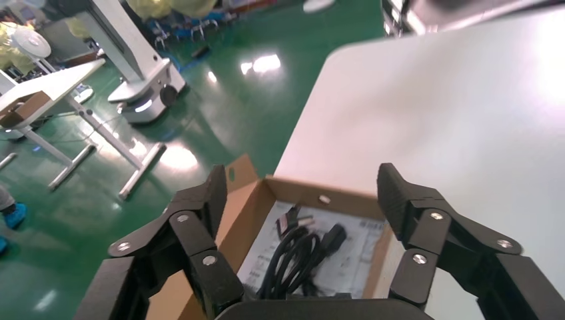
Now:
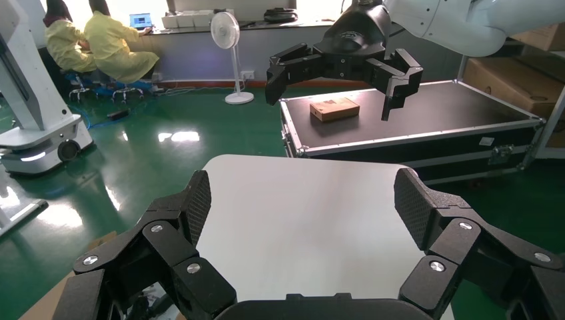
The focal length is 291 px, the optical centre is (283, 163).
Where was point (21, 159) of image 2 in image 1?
[135, 110]
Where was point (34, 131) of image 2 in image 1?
[137, 82]
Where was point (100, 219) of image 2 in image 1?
[210, 155]
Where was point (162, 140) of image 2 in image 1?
[245, 71]
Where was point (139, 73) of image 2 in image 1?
[210, 2]
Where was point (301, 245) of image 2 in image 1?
[514, 143]
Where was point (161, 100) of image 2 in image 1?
[237, 27]
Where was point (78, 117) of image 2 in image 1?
[168, 61]
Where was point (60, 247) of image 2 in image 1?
[185, 182]
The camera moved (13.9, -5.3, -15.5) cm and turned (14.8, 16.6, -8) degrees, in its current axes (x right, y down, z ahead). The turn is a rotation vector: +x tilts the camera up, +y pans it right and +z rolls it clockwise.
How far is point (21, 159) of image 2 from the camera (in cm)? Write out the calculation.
Match in image 1: (135, 110)
Lens distortion: small
With the camera's turn undone = (135, 110) rotated by (-14.8, -16.6, 8) degrees = (19, 152)
Disparity in y = 152 - 159 = -7 px, too small to triangulate
Depth by eye ~ 215.2 cm
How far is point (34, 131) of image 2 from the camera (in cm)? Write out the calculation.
Match in image 1: (137, 82)
Lens distortion: small
With the camera's turn undone = (137, 82) rotated by (-14.8, -16.6, 8) degrees = (32, 122)
Disparity in y = 122 - 131 = -9 px, too small to triangulate
Depth by eye ~ 229.8 cm
